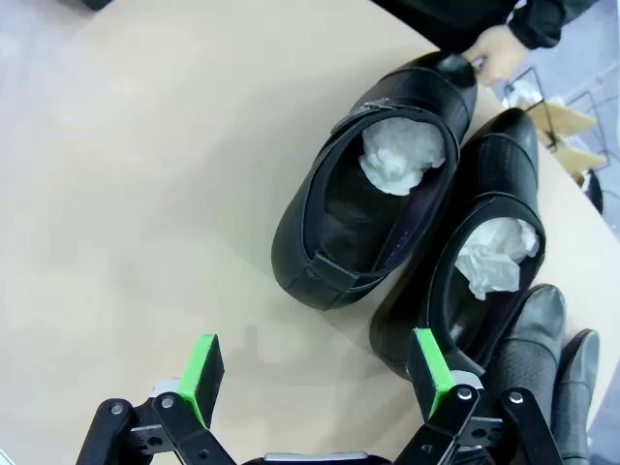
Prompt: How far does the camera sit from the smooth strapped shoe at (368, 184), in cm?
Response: 25.5

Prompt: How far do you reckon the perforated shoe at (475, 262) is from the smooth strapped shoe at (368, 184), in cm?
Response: 9.7

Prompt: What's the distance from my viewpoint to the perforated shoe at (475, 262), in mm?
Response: 235

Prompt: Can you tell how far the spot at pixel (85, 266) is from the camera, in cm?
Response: 23.7

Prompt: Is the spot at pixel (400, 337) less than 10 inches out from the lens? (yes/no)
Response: yes

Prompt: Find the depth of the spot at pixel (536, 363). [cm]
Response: 23.1

